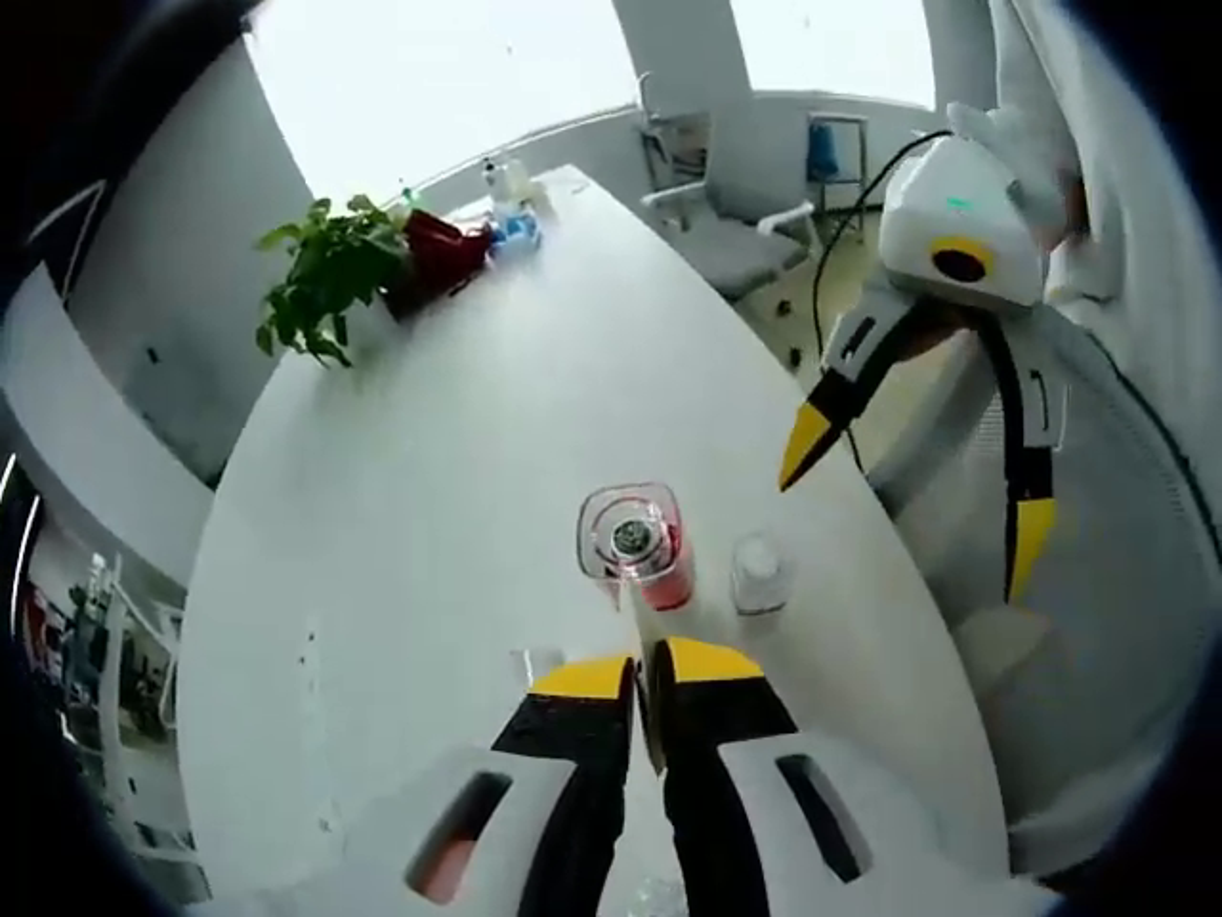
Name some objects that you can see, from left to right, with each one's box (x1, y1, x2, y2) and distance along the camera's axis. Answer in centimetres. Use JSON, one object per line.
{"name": "green potted plant", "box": [256, 195, 412, 367], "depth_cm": 53.0}
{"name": "clear plastic cup", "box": [577, 481, 695, 611], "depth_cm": 14.4}
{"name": "grey office chair", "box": [642, 101, 819, 302], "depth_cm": 134.7}
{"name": "small clear bottle", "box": [731, 531, 794, 617], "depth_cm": 16.5}

